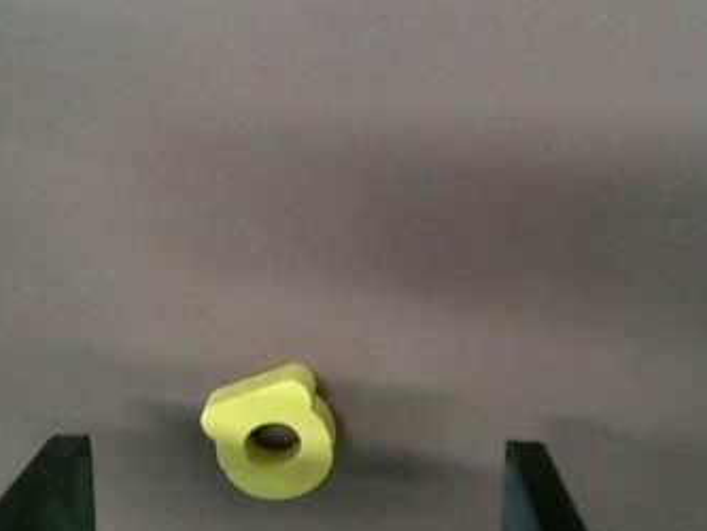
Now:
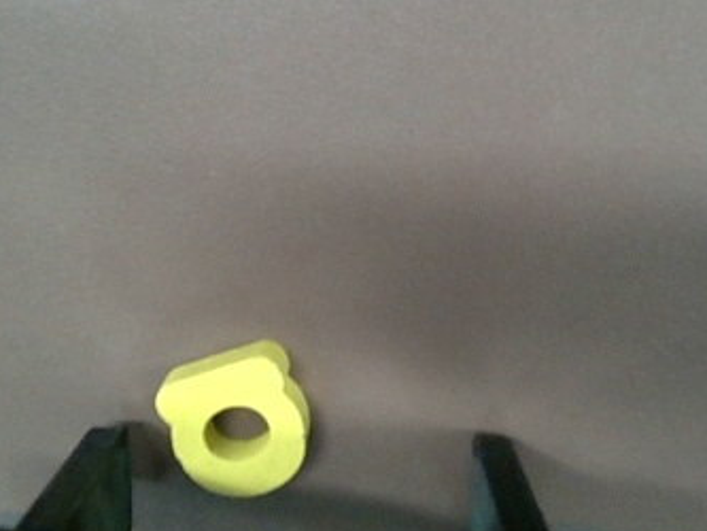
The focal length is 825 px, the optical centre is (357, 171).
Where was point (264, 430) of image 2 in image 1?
[296, 441]
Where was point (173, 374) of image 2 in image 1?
[213, 397]
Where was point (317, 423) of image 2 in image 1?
[343, 428]
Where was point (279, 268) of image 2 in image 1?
[303, 302]
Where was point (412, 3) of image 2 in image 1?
[410, 69]
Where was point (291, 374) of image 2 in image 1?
[318, 392]
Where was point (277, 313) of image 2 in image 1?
[302, 340]
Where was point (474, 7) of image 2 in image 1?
[464, 71]
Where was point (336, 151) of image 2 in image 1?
[349, 200]
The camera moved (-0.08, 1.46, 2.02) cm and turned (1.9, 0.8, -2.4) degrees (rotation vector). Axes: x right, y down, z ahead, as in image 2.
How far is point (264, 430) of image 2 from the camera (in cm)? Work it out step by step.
Same point in image 1: (296, 441)
Lens distortion: small
With the camera's turn undone = (296, 441) rotated by (-1.9, -0.8, 2.4) degrees = (272, 469)
Disparity in y = 469 − 430 = 39 px
Pixels from centre = 469 − 171 = 298 px
Depth = (focal length × move down − pixels from centre × move ahead) ÷ disparity = (825 × 1.46 − 298 × 2.02) ÷ 39 = (1204.5 − 601.96) ÷ 39 = 602.54 ÷ 39 = 15.4 cm
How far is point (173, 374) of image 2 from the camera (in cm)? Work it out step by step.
Same point in image 1: (213, 397)
Lens distortion: small
With the camera's turn undone = (213, 397) rotated by (-1.9, -0.8, 2.4) degrees = (190, 421)
Disparity in y = 421 − 374 = 47 px
Pixels from centre = 421 − 171 = 250 px
Depth = (focal length × move down − pixels from centre × move ahead) ÷ disparity = (825 × 1.46 − 250 × 2.02) ÷ 47 = (1204.5 − 505) ÷ 47 = 699.5 ÷ 47 = 14.9 cm
